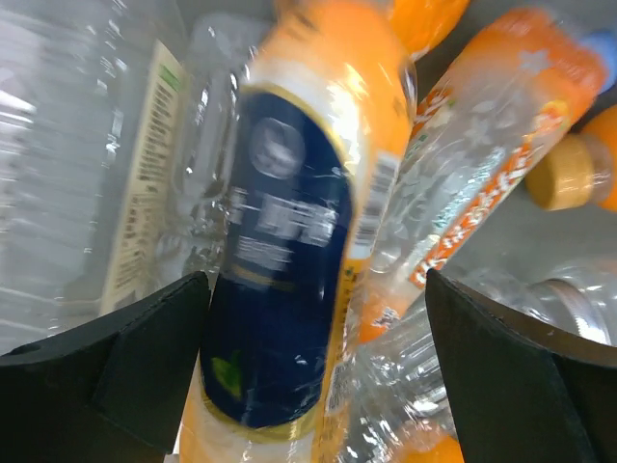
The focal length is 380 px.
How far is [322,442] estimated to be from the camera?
0.13 m

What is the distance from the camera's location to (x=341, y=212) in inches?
4.50

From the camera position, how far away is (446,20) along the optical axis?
0.18m

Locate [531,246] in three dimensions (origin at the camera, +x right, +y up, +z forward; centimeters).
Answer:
(13.5, -0.9, 23.2)

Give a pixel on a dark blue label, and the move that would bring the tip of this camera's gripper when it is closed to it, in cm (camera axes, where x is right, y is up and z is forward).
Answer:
(289,241), offset (-0.8, 1.6, -3.6)

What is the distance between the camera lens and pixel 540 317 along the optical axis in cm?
17.8

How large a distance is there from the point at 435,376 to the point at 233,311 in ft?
0.56

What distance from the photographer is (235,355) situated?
0.382 feet

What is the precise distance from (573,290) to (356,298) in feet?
0.45

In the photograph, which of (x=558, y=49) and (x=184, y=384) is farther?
(x=558, y=49)

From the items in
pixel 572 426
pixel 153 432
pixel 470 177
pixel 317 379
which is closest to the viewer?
pixel 572 426

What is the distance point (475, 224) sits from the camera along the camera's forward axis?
177 mm

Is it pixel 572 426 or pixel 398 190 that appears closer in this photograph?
pixel 572 426

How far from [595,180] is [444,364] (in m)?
0.14

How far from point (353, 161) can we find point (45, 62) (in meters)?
0.13

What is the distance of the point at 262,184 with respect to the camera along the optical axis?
0.11 metres

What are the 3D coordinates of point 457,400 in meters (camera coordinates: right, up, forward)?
(0.044, -0.051, 0.113)

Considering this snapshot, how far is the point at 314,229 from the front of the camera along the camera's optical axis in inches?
4.45
